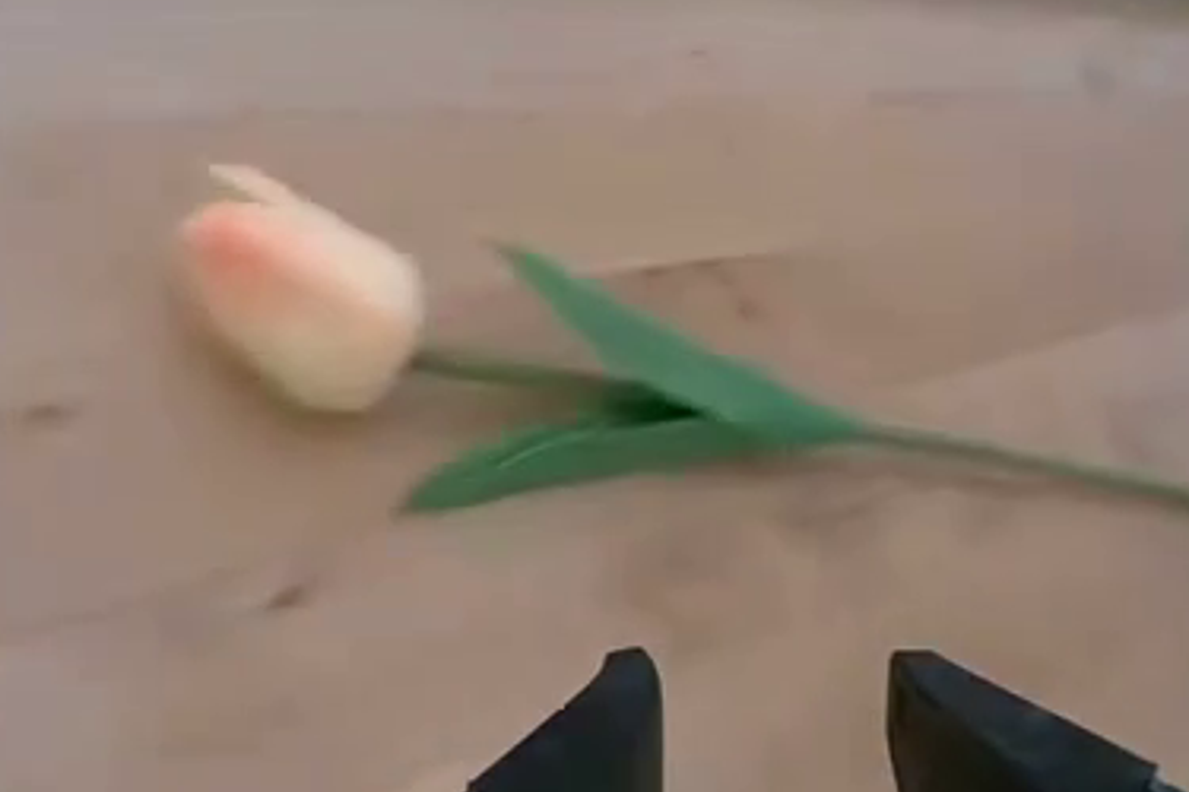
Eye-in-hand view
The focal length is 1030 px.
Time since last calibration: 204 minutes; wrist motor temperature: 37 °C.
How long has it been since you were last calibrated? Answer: 204 minutes
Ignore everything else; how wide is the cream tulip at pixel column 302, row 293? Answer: Looks like 3.3 cm.
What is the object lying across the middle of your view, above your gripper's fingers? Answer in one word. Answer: Tulip
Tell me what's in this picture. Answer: A single cream and pink tulip with green leaves lies on a brownish surface, with two dark gripper fingers at the bottom edge.
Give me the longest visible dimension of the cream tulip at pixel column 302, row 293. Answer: About 4.8 cm.
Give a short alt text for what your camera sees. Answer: Pale tulip on a brown surface
